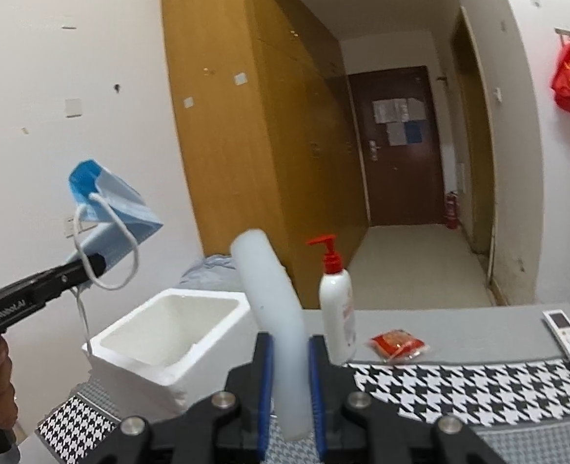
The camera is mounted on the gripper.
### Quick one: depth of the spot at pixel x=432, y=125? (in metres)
3.231 metres.

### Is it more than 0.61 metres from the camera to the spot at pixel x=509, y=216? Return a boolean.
True

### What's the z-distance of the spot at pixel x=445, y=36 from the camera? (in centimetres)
216.2 centimetres.

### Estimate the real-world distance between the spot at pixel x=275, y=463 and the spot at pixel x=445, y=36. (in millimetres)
3317 millimetres.

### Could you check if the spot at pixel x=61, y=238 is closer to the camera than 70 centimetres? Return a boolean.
False

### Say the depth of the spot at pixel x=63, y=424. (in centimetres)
33.1 centimetres.

